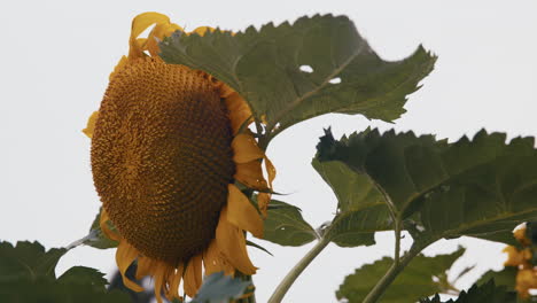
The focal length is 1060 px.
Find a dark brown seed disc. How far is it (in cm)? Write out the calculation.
Position in the image: (163, 157)
Opposite edges: (154, 59), (170, 261)
Size in pixels = sqrt((170 - 154)^2 + (261 - 59)^2) = 203 px
Real size ≈ 20.2 cm
Depth = focal length * real size / size in pixels = 1060 * 20.2 / 203 = 105.5 cm
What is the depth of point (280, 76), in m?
0.97
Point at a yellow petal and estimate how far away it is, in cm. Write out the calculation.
Position in the image: (233, 245)
Opposite edges: (220, 211), (249, 274)
Size in pixels = sqrt((249 - 220)^2 + (274 - 211)^2) = 69 px
Real size ≈ 6.6 cm
Depth = focal length * real size / size in pixels = 1060 * 6.6 / 69 = 101.4 cm
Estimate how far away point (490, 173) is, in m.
0.96
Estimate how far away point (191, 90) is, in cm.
105.4
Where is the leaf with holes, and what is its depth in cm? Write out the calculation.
Position in the image: (303, 70)
Opposite edges: (161, 49), (418, 82)
Size in pixels = sqrt((418 - 161)^2 + (82 - 49)^2) = 259 px
Real size ≈ 23.6 cm
Depth = focal length * real size / size in pixels = 1060 * 23.6 / 259 = 96.6 cm
